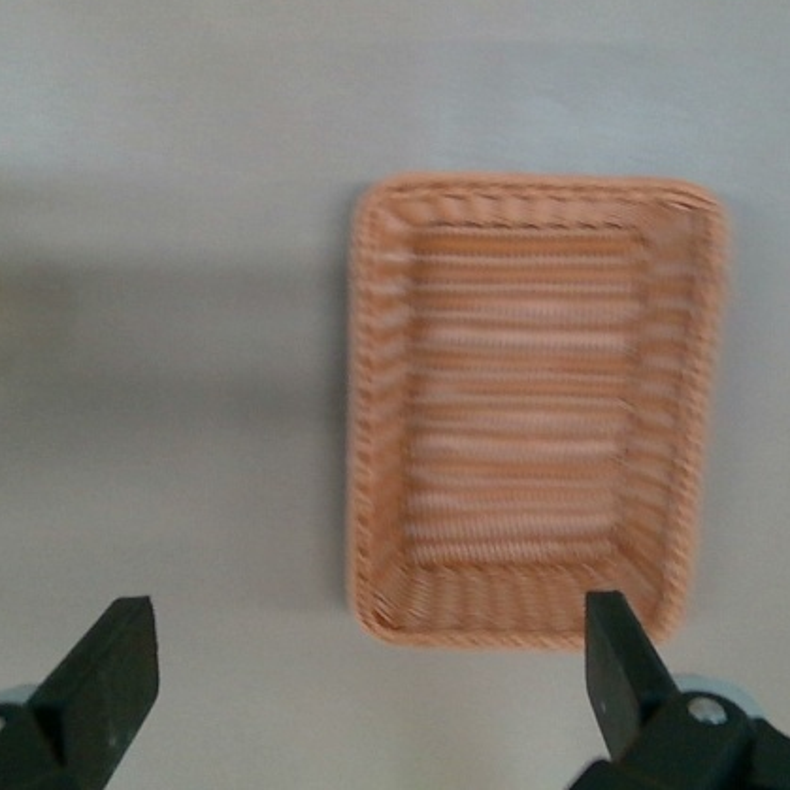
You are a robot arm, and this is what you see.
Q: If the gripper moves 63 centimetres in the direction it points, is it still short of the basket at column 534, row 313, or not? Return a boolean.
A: False
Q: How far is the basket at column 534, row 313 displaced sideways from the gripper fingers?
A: About 10.0 centimetres right.
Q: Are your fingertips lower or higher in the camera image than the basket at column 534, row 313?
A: The fingertips are lower in the camera image.
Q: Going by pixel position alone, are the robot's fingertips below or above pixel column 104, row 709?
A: In the photo, the robot's fingertips are above pixel column 104, row 709.
